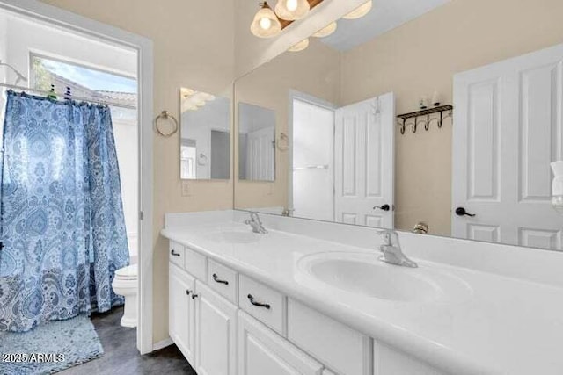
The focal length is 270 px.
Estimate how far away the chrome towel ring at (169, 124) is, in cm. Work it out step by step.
Opposite edges: (165, 110), (165, 137)
Real size ≈ 17.9 cm
Apparent size = 137 − 110 = 27 px
Distance from the camera = focal length × real size ÷ apparent size = 270 × 17.9 ÷ 27 = 179.0 cm
